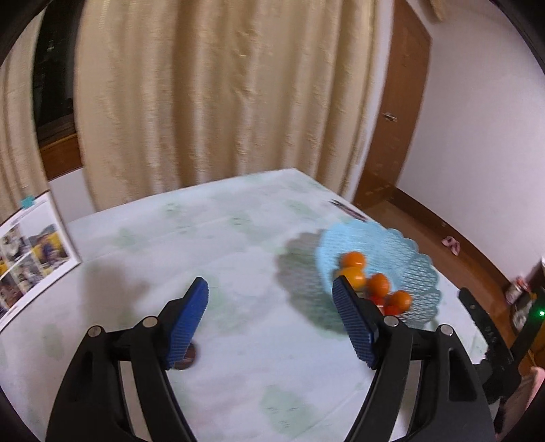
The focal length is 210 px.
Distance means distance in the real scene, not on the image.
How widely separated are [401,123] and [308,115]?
4.428ft

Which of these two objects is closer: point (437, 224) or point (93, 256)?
point (93, 256)

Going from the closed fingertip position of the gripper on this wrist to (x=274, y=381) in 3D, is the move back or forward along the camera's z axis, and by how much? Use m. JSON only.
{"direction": "forward", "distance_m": 0.053}

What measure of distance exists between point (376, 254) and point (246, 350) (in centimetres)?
27.4

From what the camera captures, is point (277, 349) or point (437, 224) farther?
point (437, 224)

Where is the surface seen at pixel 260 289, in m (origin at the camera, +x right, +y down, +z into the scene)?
(-0.013, 0.092, 0.286)

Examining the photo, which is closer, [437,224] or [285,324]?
[285,324]

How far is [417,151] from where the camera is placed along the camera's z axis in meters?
1.833

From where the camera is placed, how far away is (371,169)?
1587 millimetres

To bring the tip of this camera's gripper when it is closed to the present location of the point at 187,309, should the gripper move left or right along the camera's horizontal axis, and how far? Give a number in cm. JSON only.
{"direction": "left", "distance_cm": 3.6}

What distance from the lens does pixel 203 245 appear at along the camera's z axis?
13.28 inches

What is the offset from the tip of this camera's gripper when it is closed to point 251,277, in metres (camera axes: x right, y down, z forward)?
(-0.028, 0.044, 0.170)

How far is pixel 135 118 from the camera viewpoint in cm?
41.9

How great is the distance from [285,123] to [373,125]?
0.898 metres

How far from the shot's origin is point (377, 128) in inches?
51.22

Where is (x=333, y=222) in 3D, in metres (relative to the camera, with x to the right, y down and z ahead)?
(0.136, -0.004, 0.435)

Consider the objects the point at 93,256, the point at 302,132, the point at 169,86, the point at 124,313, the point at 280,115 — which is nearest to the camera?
the point at 124,313

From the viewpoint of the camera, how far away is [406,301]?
23.8 cm

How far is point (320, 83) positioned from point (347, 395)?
929mm

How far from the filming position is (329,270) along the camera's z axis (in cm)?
30.1

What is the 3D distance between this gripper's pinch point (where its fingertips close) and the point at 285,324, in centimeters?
14.9

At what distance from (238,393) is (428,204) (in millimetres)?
2584

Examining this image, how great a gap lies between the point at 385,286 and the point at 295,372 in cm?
17.4

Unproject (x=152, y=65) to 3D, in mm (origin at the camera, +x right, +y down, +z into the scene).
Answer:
(-282, -379, 332)

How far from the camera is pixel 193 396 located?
15.6 centimetres

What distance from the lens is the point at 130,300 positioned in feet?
0.764

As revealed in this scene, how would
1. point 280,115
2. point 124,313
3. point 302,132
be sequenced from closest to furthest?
point 124,313 < point 280,115 < point 302,132
